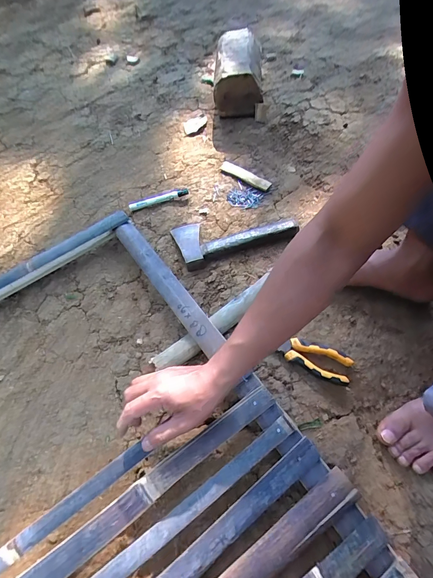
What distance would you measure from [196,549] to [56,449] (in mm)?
264

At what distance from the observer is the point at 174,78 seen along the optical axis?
1.073m

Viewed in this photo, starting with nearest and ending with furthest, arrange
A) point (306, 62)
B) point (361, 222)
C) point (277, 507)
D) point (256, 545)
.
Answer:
point (361, 222)
point (256, 545)
point (277, 507)
point (306, 62)

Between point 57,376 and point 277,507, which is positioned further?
point 57,376

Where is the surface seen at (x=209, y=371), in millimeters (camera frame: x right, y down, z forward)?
(-9, 111, 443)

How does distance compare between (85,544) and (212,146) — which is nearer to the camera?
(85,544)

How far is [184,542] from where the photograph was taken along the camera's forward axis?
461 mm

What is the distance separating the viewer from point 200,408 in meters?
0.423

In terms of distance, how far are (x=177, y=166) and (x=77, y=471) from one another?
2.336 ft

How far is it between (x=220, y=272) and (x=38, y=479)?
463 millimetres

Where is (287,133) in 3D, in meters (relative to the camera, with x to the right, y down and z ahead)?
(0.194, -0.425, 0.902)

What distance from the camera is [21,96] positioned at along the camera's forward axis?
1158mm

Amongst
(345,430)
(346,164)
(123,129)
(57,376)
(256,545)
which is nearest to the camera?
(256,545)

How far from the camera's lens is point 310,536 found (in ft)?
1.384

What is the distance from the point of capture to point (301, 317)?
41.6 cm

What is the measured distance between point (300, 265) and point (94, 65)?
1264 mm

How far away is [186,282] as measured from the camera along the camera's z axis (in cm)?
66.7

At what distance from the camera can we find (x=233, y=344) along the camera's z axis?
433 mm

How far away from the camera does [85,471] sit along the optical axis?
512mm

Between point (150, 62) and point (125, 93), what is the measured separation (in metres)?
0.194

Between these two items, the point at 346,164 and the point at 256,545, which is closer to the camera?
the point at 256,545

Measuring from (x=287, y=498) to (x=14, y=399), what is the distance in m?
0.479

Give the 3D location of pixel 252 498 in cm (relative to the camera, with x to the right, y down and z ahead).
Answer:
(4.8, 28.3, 44.4)
